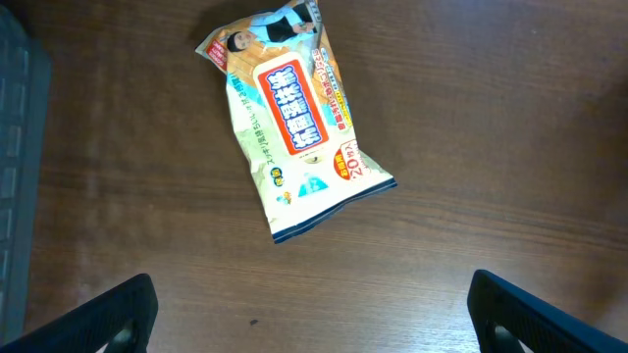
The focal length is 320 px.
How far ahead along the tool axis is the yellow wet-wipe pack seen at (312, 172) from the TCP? Approx. 0.218 meters.
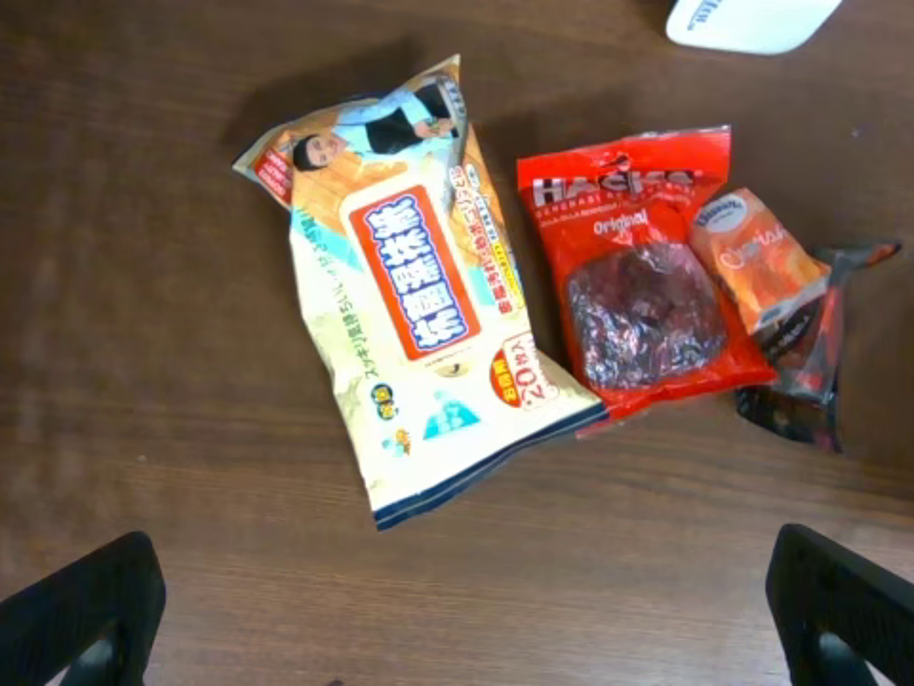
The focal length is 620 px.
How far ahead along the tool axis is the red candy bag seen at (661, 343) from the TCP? Approx. 0.223 meters.
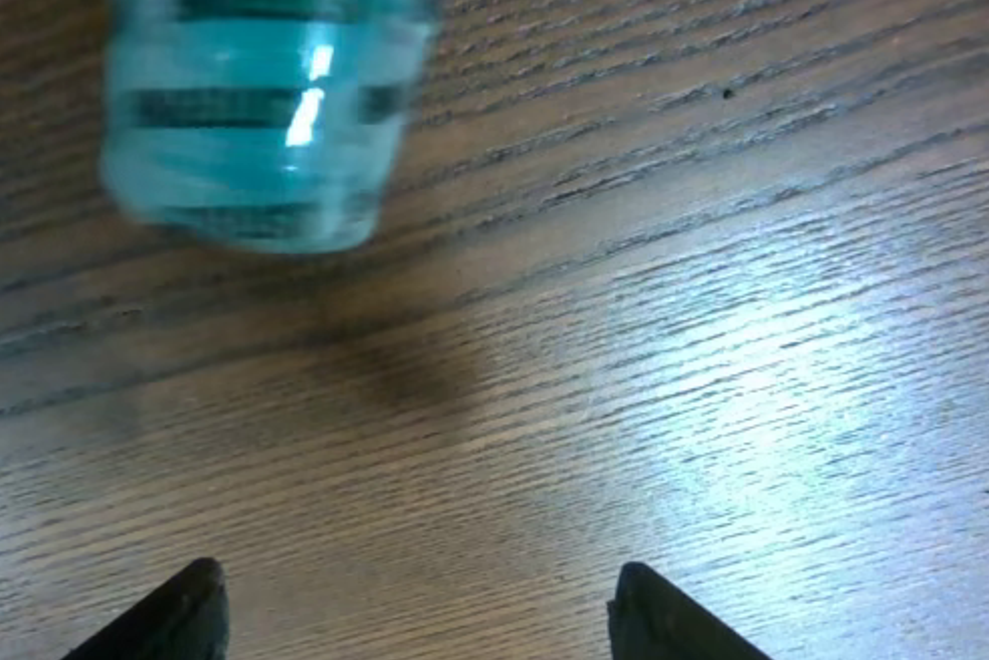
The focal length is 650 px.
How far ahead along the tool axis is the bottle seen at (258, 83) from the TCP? Approx. 0.010 meters.
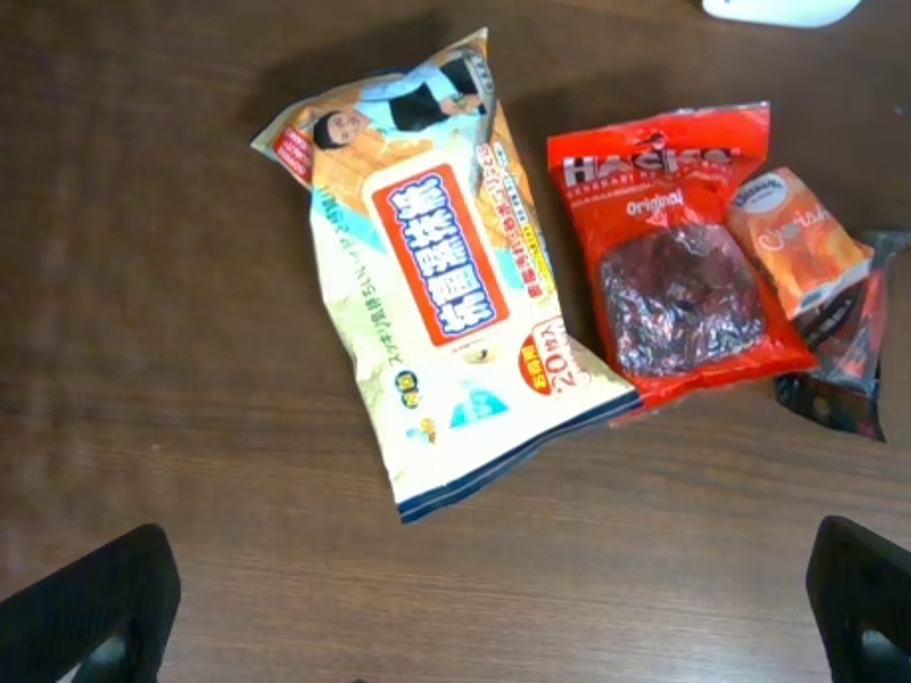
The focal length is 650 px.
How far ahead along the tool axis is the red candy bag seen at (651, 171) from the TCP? Approx. 0.266 meters.
